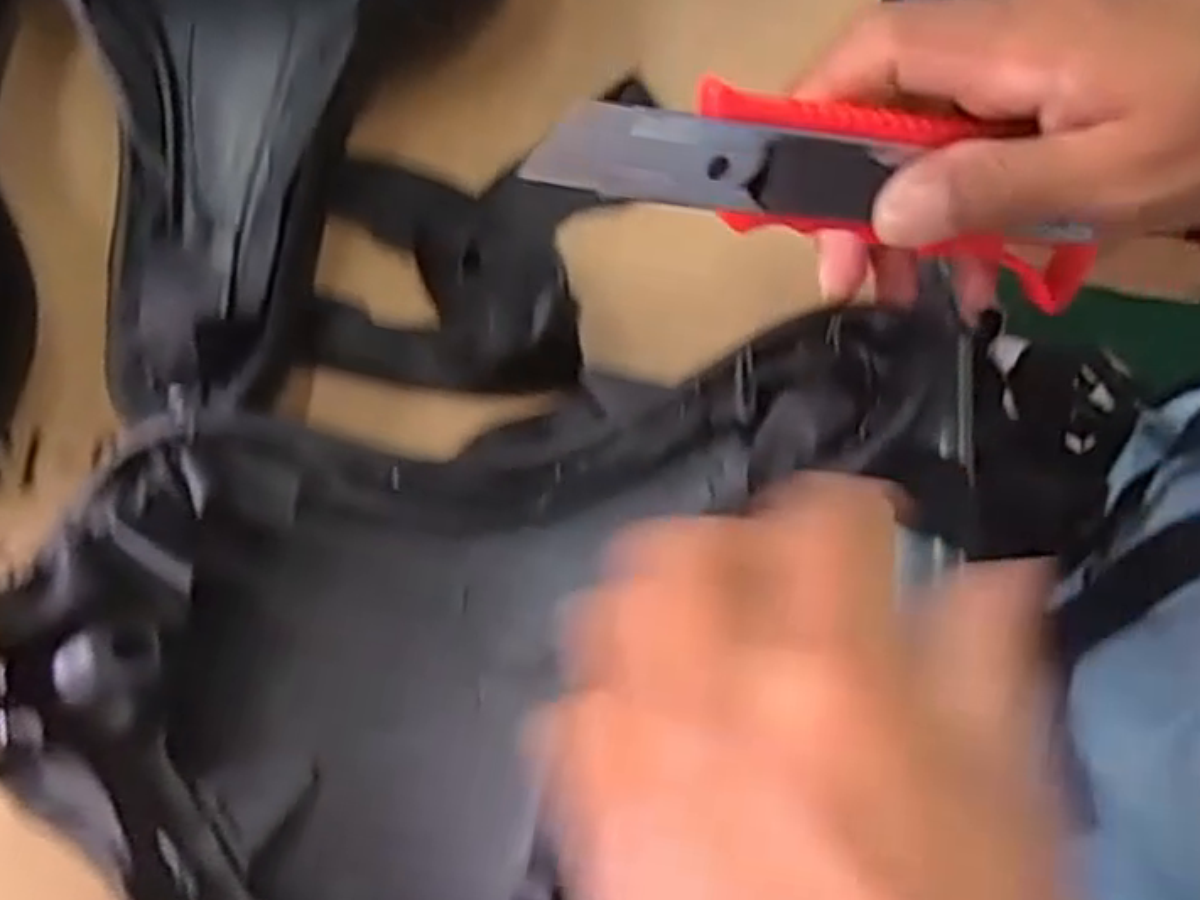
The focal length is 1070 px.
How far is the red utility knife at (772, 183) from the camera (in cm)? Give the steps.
Opposite edges: (554, 127), (1094, 257)
Real span across the line of sight ≈ 12.9 cm
Span in the image = √((1094 - 554)² + (257 - 127)²) = 555 px
Distance = focal length · real span / span in the image = 1070 · 12.9 / 555 = 24.9 cm
